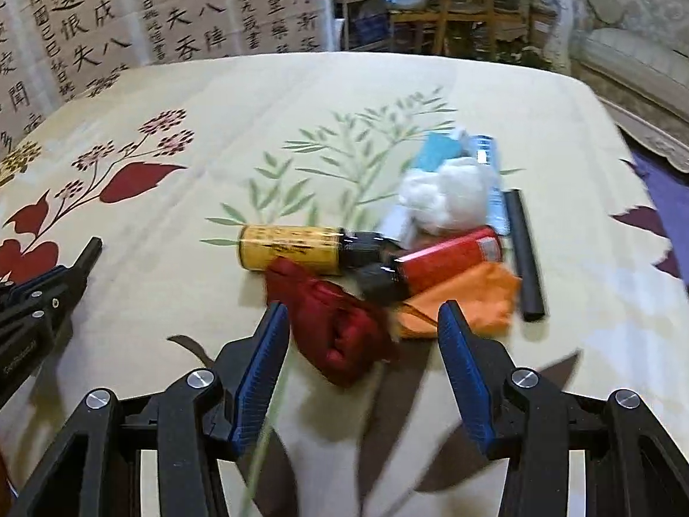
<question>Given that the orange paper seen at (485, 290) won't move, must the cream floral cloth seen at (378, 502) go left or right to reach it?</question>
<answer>right</answer>
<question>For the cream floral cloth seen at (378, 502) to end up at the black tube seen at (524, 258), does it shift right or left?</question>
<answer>right</answer>
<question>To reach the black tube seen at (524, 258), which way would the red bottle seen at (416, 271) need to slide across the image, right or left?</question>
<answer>right</answer>
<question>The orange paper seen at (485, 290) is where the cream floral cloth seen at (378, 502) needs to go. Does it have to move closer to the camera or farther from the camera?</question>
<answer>farther</answer>
